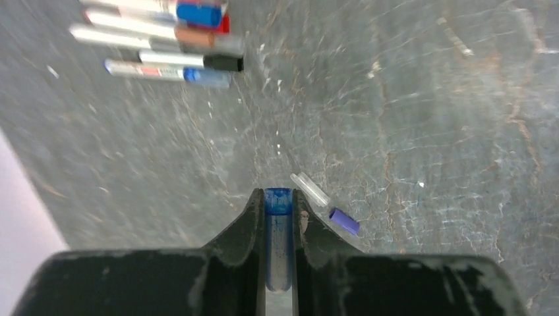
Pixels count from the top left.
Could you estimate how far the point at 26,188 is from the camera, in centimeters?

44.6 cm

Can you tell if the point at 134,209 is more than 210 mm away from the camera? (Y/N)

Y

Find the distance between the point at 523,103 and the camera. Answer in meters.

0.197 m

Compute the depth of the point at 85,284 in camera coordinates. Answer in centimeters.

3.2 cm

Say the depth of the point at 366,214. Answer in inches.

11.0 in

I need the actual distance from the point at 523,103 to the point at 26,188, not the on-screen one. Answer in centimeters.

63.1 cm

